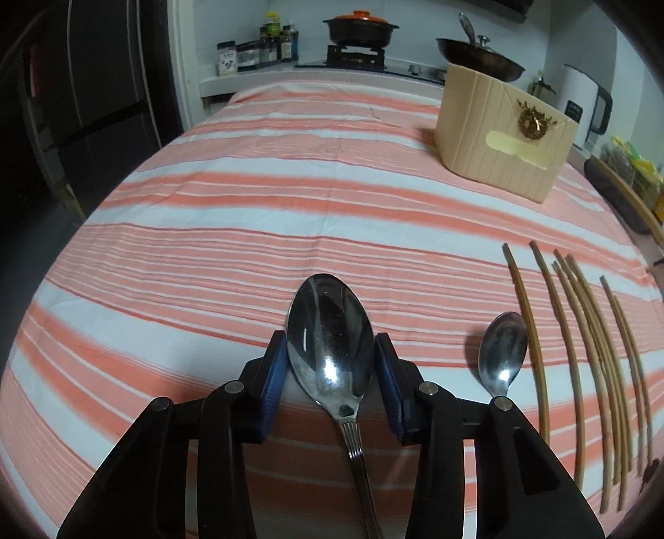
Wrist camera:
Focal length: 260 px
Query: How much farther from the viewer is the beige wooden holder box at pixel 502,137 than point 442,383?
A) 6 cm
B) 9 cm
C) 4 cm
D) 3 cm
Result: B)
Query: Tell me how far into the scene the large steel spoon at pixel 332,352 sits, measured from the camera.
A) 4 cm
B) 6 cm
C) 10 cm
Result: C)
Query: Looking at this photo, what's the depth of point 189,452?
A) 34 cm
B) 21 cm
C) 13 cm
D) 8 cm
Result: D)
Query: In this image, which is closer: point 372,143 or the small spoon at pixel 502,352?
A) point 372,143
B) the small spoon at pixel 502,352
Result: B)
